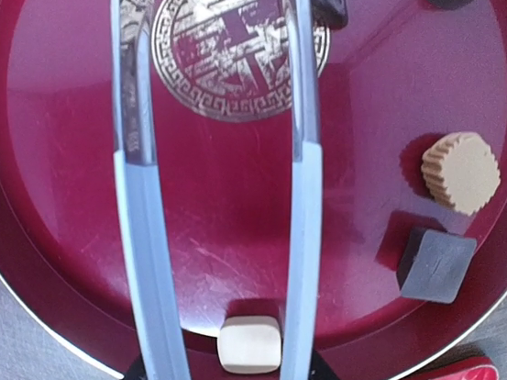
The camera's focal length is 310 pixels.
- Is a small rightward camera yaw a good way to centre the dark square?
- Yes
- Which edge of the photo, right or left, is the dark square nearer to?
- Right
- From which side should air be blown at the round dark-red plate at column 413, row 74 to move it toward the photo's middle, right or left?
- Right
